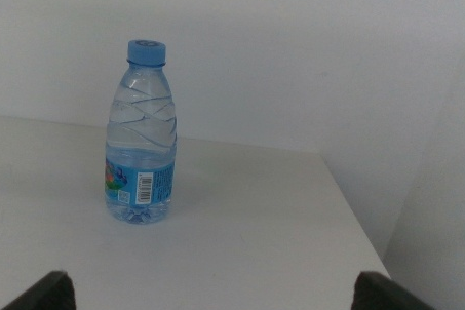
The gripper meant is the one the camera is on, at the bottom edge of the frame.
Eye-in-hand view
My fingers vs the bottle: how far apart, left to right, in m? I'd say 0.052 metres to the left.
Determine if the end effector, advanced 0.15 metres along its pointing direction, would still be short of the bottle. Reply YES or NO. YES
